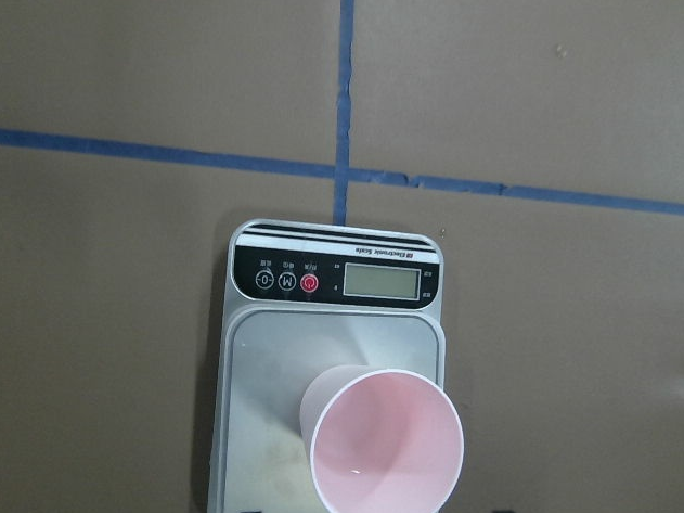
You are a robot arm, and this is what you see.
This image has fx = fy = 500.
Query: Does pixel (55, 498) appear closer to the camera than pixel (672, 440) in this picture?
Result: yes
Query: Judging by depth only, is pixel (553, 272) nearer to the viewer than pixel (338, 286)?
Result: no
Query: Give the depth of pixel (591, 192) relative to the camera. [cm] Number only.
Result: 41.6
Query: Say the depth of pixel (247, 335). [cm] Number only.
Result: 31.0
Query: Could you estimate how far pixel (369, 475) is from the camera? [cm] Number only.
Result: 29.7
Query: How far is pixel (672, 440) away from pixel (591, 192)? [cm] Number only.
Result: 22.5
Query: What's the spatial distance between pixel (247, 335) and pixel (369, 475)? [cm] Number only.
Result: 11.0
